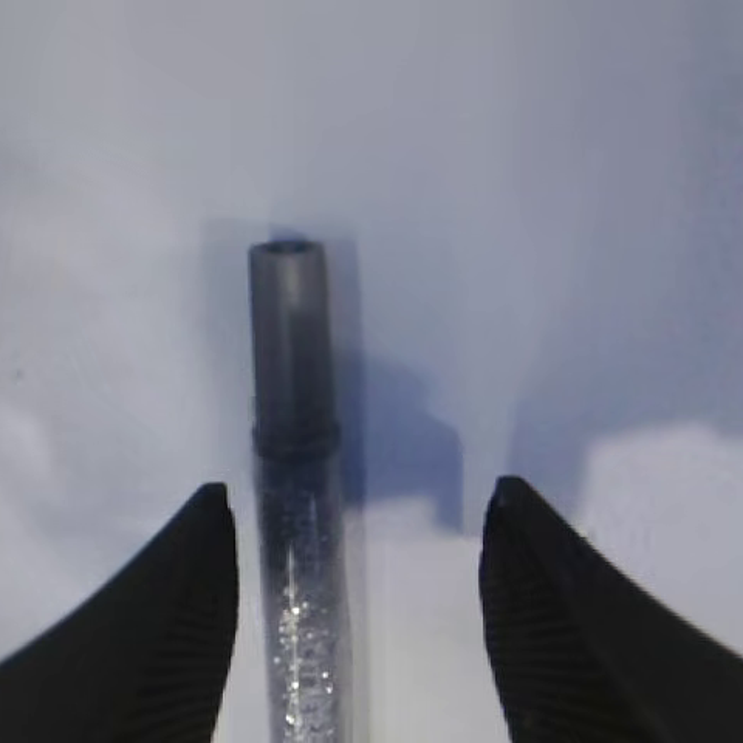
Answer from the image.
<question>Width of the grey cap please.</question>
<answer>1.1 cm.</answer>
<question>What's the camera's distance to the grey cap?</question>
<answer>11.2 cm.</answer>
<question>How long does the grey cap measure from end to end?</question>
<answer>3.3 cm.</answer>
